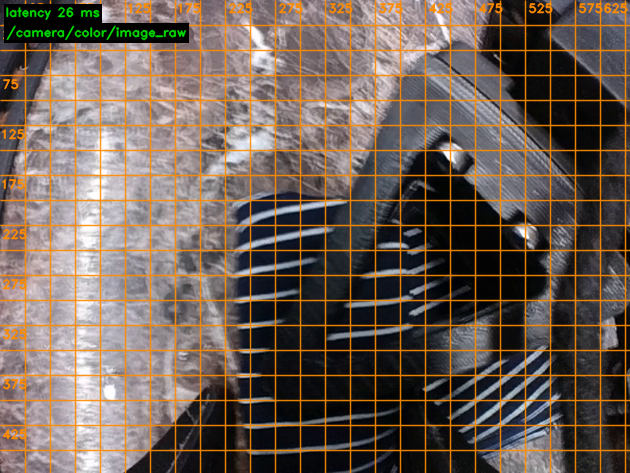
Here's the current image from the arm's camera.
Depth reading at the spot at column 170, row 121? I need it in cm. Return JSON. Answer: {"value_cm": 11.2}
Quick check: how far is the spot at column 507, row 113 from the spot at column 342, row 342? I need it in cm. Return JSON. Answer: {"value_cm": 5.7}
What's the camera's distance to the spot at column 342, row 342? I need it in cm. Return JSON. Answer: {"value_cm": 7.7}
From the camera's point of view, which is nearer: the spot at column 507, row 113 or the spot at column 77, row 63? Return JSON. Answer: {"value": "spot at column 507, row 113"}
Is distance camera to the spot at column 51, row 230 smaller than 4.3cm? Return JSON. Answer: {"value": false}
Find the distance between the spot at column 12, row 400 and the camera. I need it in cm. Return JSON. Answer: {"value_cm": 7.3}
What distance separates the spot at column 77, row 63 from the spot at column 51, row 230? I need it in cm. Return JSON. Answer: {"value_cm": 6.5}
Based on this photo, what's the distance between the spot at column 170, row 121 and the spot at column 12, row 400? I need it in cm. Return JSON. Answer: {"value_cm": 10.5}
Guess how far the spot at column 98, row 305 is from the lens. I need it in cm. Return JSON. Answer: {"value_cm": 9.1}
